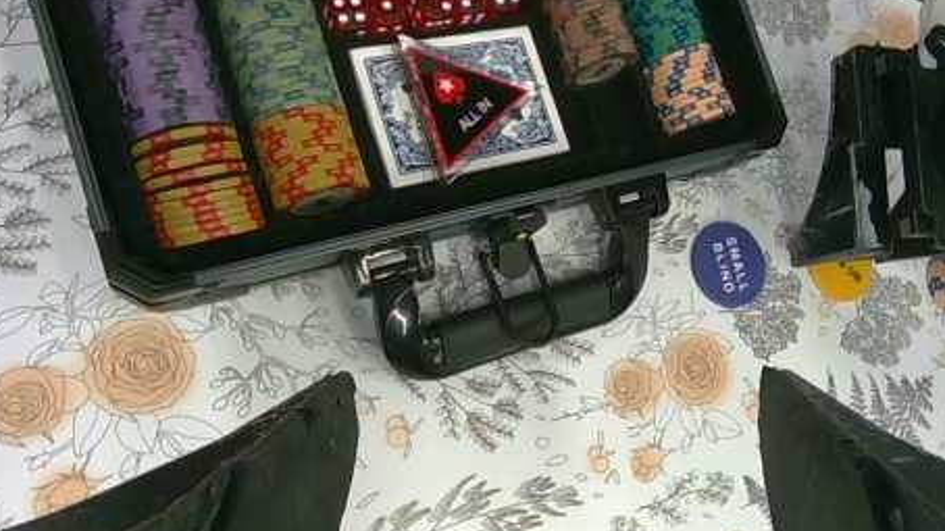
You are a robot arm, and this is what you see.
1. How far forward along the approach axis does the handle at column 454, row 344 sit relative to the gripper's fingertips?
around 13.1cm
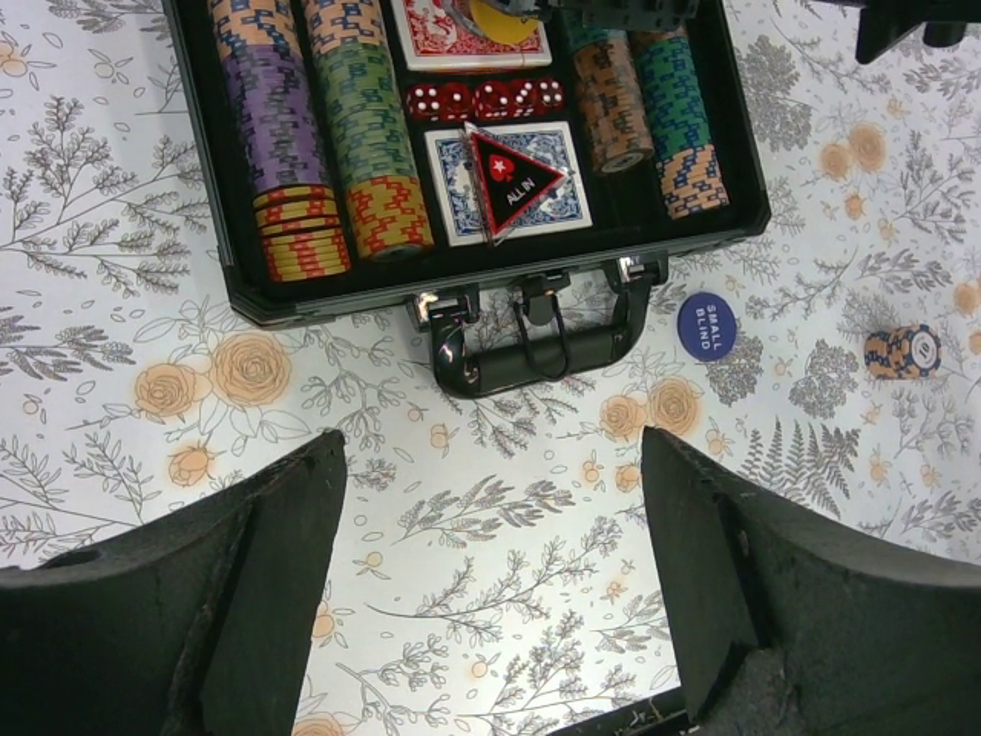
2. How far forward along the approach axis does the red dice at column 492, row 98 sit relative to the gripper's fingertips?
around 26.0cm
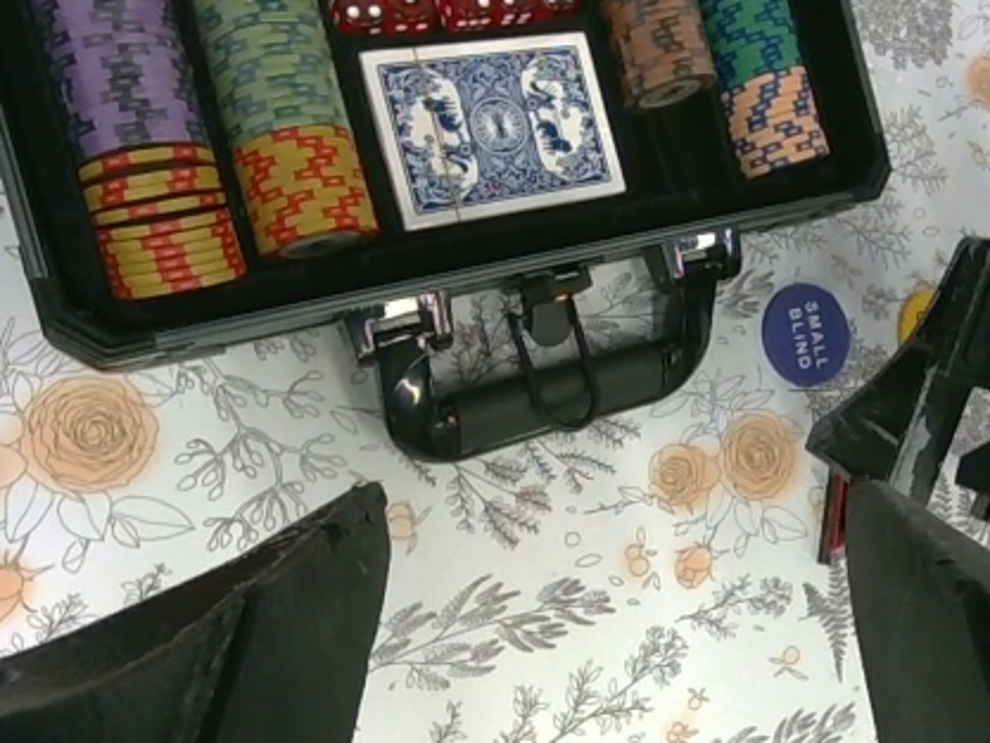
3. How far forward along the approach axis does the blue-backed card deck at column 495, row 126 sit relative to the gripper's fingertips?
around 21.5cm
